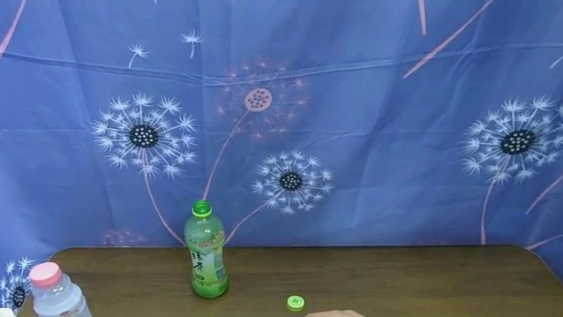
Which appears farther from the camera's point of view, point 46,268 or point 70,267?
point 70,267

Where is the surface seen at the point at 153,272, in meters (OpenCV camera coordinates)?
(-0.249, 0.243, 0.748)

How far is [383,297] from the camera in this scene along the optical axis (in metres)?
0.727

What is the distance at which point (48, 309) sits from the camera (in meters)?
0.499

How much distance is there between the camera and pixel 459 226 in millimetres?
834

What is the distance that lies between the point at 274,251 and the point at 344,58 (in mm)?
433

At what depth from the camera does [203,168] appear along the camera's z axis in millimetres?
707

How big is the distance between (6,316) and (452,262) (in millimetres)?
771

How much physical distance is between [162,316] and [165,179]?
26.7 cm

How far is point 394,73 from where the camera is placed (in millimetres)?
644

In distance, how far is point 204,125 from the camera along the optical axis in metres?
0.661

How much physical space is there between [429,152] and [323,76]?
0.796 ft

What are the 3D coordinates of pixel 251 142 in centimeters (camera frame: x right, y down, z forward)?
(-5.0, -2.8, 69.1)

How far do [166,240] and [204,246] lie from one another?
21.0 centimetres

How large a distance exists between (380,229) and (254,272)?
0.864 feet

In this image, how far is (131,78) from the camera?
0.619 metres

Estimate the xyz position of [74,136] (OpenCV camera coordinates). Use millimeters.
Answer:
(-344, -42, 656)

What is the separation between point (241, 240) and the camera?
801 mm

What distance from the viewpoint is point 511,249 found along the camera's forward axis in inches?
34.00
